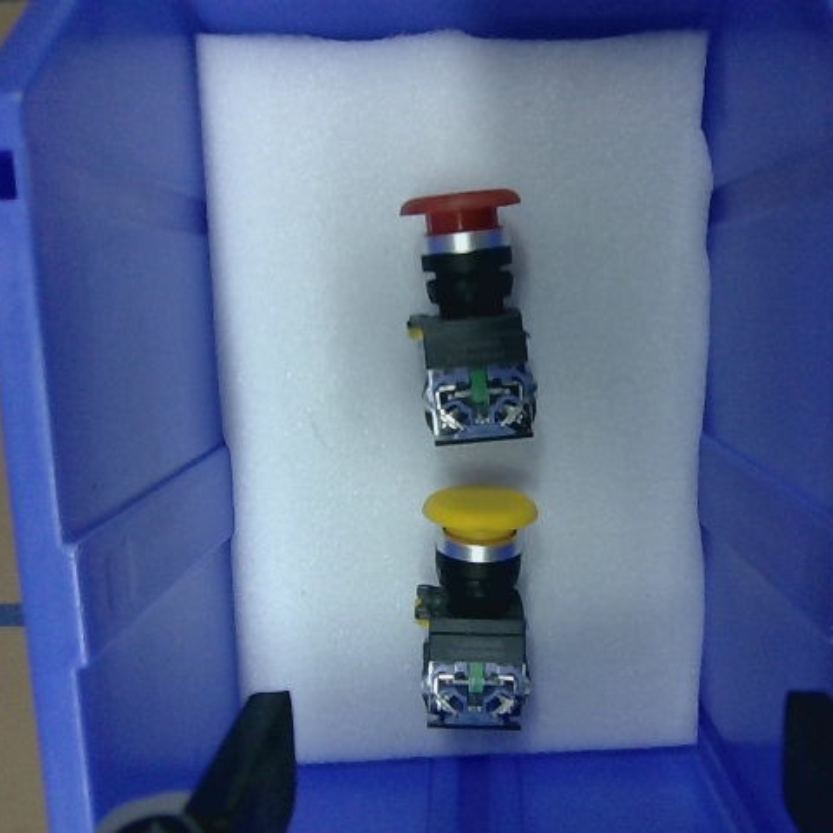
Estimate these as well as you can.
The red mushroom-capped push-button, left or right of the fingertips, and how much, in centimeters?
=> 1.7 cm to the left.
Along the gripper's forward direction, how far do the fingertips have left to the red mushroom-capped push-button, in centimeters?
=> 9.7 cm.
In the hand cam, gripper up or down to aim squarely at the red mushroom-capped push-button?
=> Up.
